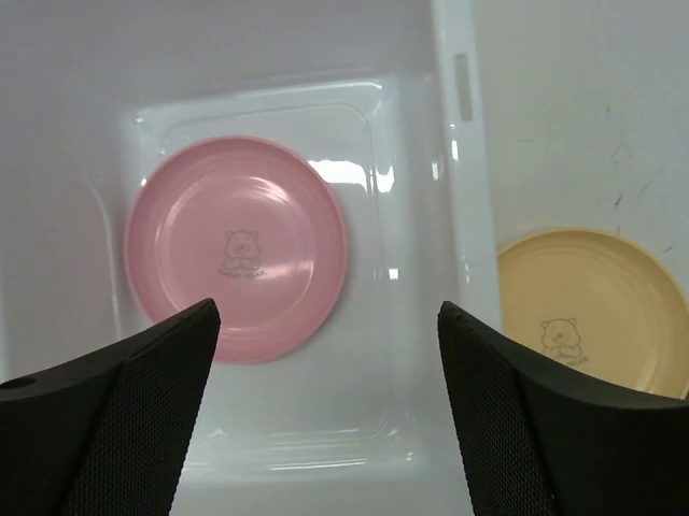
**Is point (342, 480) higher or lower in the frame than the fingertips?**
lower

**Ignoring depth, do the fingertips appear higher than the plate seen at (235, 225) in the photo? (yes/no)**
no

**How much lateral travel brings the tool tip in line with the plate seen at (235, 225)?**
left by 9.2 cm

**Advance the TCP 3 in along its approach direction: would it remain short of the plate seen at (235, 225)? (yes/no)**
yes

